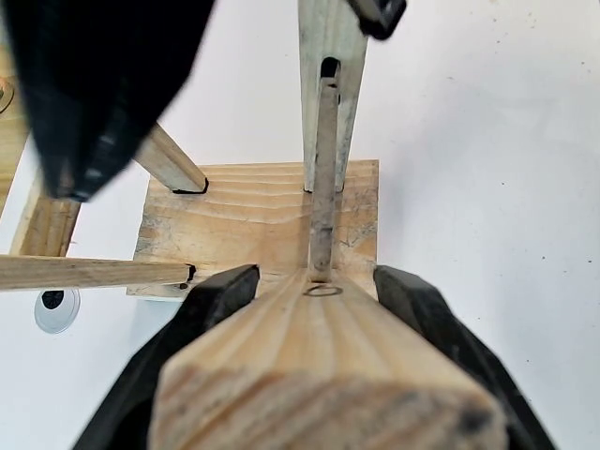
Less than 470 mm from the camera: is that where the small round grey disc at (52, 308) is? Yes or no?
Answer:
Yes
Less than 500 mm from the camera: is that where the surface at (239, 101) is? Yes or no?
Answer:
Yes
Less than 30 mm from the camera: is that where the surface at (307, 427) is? Yes or no?
Answer:
No
Less than 300 mm from the camera: is that where the surface at (301, 218) is? Yes or no?
Answer:
Yes
Less than 600 mm from the camera: is that where the surface at (577, 96) is? Yes or no?
Answer:
Yes
Less than 240 mm from the camera: is that where the surface at (233, 115) is? Yes or no?
Answer:
No
